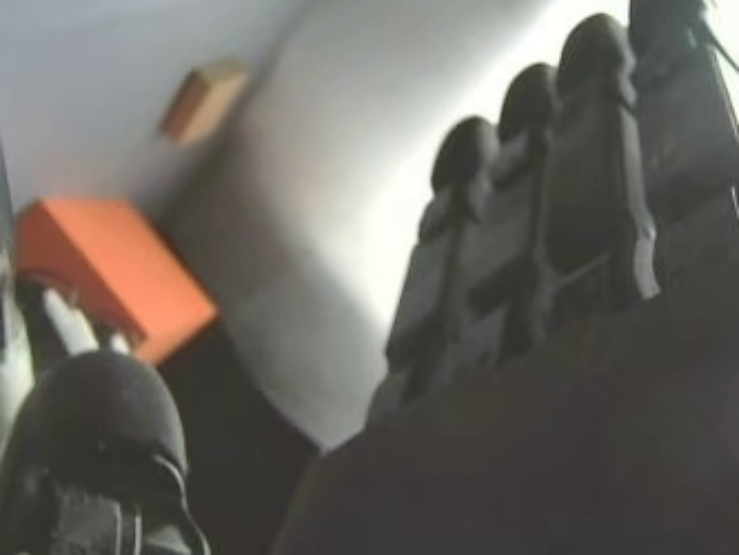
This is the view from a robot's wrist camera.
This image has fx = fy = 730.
<question>quick check: point (314, 325) or point (171, 27) closer to cam?</question>
<answer>The closer one is point (171, 27).</answer>
<question>Range to point (274, 236)? I need it in inches.</question>
<answer>Roughly 23 inches from the viewpoint.</answer>
<question>what's the real distance point (424, 25) to point (274, 236)
I need it in inches.</question>
<answer>Roughly 9 inches.</answer>
<question>Please give distance of point (198, 63) from point (314, 325). I need it in inches.</question>
<answer>~10 inches</answer>
